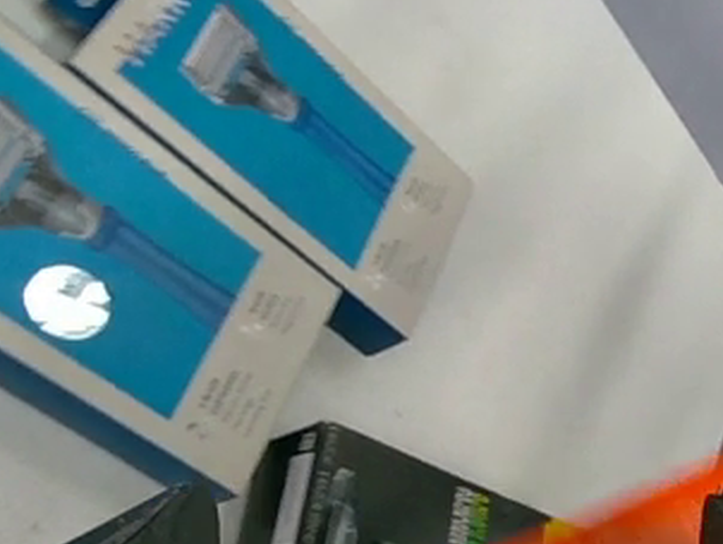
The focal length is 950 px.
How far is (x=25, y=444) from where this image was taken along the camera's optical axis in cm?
37.7

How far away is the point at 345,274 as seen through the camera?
0.45 meters

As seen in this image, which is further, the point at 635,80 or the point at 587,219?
the point at 635,80

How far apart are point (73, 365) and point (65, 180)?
0.07 meters

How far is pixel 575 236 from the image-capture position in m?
0.62

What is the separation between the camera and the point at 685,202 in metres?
0.72

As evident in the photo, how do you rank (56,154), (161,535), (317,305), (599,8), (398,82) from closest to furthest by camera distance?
(161,535) → (56,154) → (317,305) → (398,82) → (599,8)

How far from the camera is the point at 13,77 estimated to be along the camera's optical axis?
15.24 inches

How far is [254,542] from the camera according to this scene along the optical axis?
15.60 inches

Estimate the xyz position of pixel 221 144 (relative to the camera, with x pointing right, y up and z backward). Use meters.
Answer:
(-0.060, 0.054, -0.435)

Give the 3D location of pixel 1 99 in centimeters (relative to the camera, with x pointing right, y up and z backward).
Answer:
(-13.2, 6.3, -38.1)

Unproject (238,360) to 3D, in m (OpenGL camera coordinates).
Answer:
(-0.051, -0.037, -0.402)

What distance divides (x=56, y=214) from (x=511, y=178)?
1.005ft

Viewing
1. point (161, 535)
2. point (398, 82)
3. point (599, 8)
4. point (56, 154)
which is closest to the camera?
point (161, 535)

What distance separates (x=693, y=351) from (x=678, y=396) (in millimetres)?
45

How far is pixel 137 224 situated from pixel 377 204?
12.8cm

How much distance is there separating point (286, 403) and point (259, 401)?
0.041 ft

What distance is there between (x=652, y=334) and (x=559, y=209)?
0.11m

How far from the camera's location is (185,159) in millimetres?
421

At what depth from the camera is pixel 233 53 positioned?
1.495 feet

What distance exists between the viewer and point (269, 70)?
0.47m

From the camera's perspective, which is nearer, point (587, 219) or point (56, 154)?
point (56, 154)

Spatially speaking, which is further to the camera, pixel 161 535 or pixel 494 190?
pixel 494 190
